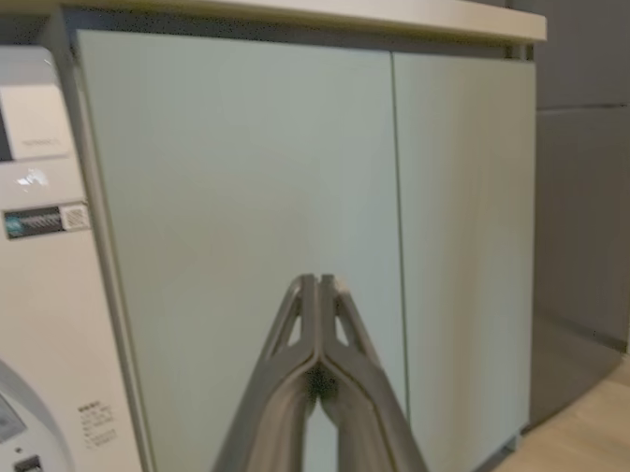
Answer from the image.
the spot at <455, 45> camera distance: 71.0 centimetres.
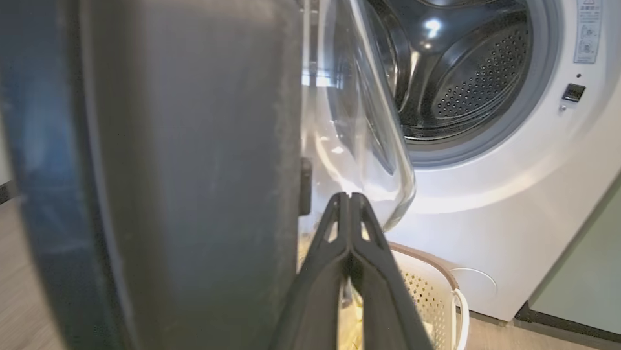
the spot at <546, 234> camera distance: 46.8 centimetres.
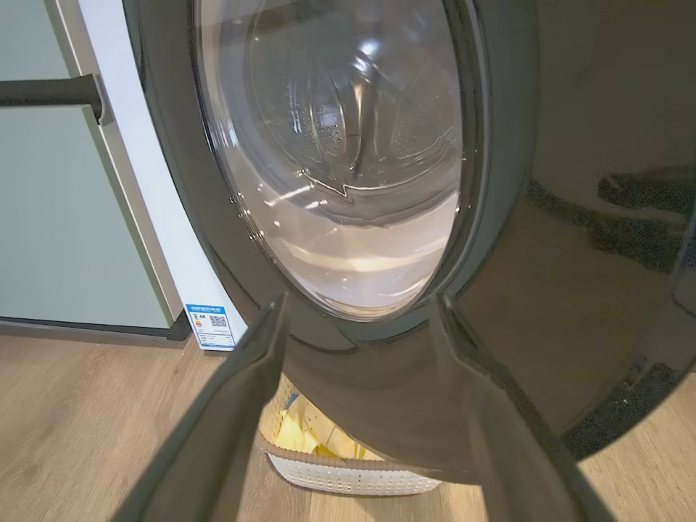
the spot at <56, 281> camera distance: 60.6 centimetres.
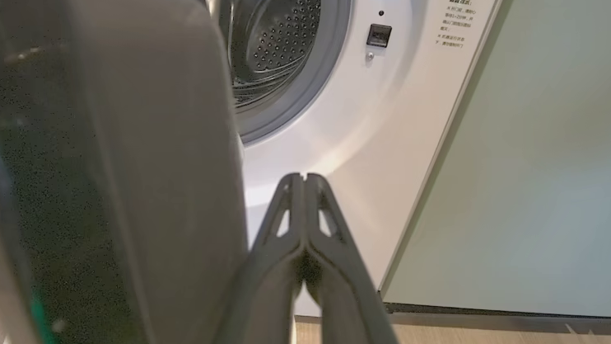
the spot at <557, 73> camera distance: 41.2 centimetres.
